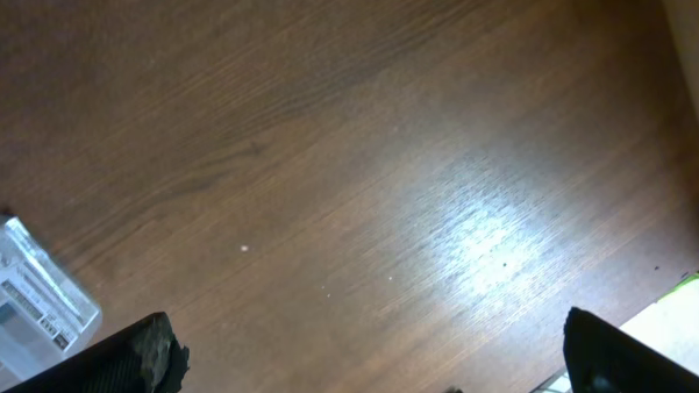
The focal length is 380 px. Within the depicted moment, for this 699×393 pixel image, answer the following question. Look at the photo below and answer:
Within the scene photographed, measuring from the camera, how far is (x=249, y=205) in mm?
311

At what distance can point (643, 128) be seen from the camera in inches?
14.37

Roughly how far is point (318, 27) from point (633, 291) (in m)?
0.426

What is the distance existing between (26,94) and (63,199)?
3.03 inches

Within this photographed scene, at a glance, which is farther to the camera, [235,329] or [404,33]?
[235,329]

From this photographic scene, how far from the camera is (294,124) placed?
0.304 metres

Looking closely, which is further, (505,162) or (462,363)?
(462,363)

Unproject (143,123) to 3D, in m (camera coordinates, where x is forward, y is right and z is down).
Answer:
(0.283, -0.154, -0.055)

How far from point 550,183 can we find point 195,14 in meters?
0.339

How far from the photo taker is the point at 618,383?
0.245ft

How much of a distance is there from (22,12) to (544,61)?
402mm

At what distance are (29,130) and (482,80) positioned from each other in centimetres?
35.2

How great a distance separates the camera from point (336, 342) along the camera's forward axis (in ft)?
1.157

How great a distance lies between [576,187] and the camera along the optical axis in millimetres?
365

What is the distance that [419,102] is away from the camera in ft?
1.046

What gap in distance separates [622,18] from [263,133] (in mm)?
339

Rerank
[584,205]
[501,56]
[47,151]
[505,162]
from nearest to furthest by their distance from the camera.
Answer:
1. [47,151]
2. [501,56]
3. [505,162]
4. [584,205]

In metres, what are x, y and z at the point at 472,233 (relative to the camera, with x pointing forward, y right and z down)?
(0.355, 0.116, 0.035)

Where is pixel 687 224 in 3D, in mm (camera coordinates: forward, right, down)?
(400, 367, 31)

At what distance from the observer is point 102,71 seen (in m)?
0.271

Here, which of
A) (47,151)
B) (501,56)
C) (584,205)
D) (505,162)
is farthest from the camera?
(584,205)

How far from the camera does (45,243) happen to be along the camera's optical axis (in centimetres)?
28.8

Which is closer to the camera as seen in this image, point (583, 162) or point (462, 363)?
point (583, 162)
